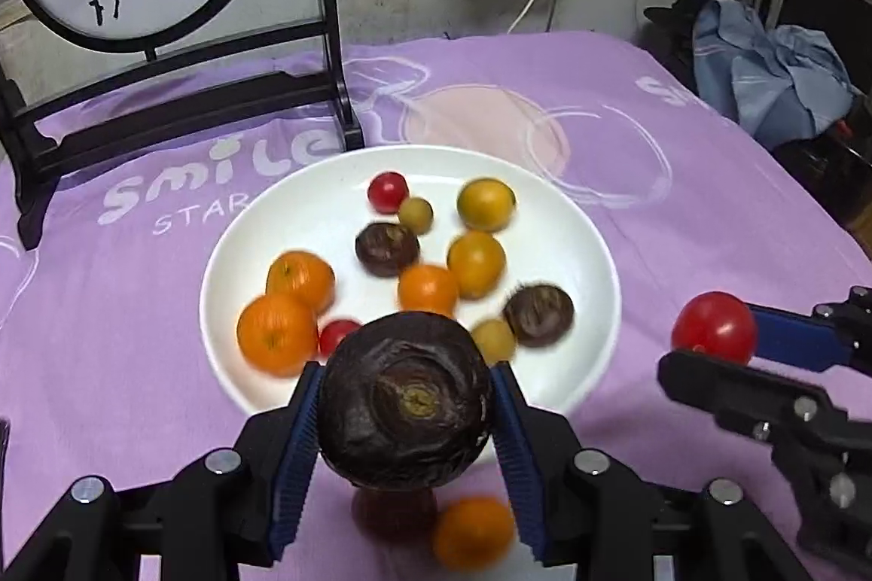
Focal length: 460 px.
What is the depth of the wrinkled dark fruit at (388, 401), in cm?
11.0
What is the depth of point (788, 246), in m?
0.315
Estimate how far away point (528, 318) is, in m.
0.255
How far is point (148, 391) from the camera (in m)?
0.249
